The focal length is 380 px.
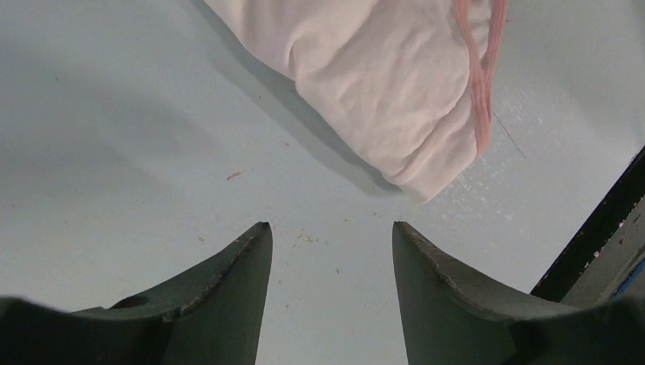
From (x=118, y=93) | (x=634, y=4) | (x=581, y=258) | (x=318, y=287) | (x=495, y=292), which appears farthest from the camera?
(x=581, y=258)

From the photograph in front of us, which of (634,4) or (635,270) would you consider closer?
(634,4)

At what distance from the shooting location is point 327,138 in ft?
0.651

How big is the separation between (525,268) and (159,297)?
280mm

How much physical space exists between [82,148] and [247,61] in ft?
0.265

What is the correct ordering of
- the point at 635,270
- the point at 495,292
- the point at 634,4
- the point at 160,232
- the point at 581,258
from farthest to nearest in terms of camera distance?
the point at 635,270, the point at 581,258, the point at 634,4, the point at 160,232, the point at 495,292

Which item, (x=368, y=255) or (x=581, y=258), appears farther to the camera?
(x=581, y=258)

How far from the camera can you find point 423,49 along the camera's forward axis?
180 millimetres

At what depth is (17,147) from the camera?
156 mm

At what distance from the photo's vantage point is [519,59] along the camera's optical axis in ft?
0.739

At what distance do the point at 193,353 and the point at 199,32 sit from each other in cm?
14.0

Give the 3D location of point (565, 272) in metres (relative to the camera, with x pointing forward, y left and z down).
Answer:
(0.301, -0.201, 0.074)

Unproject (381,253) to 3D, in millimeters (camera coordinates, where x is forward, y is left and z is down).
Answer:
(231, -37, 44)

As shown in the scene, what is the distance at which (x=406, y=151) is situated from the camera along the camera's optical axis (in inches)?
7.39

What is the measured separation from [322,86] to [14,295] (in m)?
0.171

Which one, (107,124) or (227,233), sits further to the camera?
(227,233)

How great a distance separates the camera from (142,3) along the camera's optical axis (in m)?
0.156

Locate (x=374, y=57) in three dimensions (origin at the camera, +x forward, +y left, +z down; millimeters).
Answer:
(172, -24, -57)

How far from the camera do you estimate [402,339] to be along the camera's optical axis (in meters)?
0.258

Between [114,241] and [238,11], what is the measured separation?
0.120 m

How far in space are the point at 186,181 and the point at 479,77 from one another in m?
0.169

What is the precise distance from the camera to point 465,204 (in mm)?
243

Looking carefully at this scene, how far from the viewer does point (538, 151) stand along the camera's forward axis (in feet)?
0.824
